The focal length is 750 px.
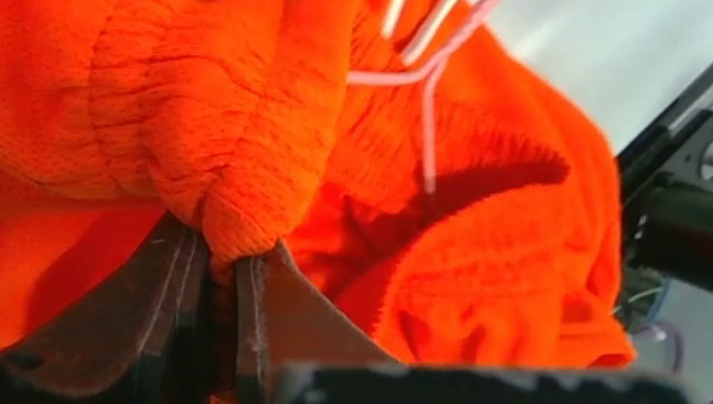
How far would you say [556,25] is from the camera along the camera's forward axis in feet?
1.311

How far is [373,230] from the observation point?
29.7 centimetres

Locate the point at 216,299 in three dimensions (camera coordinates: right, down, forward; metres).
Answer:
(-0.021, 0.014, 0.109)

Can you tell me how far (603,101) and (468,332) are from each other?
8.20 inches

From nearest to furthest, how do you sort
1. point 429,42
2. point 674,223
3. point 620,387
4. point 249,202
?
point 620,387, point 249,202, point 429,42, point 674,223

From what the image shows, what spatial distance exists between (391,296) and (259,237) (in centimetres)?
16.6

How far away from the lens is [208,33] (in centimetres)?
13.3

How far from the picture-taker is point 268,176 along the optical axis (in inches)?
4.70

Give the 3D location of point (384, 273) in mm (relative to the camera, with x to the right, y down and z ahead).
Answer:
(9, 25, 278)

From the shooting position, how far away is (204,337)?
10.1 centimetres

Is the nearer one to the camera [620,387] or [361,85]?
[620,387]

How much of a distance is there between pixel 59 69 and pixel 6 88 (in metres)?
0.013

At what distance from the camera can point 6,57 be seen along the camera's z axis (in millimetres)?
141

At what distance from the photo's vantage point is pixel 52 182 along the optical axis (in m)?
0.145

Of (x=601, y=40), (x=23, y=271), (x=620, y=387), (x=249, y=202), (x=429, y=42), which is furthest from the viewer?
(x=601, y=40)

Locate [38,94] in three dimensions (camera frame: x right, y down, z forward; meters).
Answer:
(-0.063, -0.021, 0.140)

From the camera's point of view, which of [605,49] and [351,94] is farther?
[605,49]

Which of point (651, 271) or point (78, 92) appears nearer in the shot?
point (78, 92)

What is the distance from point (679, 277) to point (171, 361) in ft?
1.578

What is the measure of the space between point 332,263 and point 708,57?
0.375 metres

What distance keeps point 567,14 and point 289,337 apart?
1.182 feet

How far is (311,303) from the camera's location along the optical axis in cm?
9.4

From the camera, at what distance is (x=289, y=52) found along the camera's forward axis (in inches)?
5.32
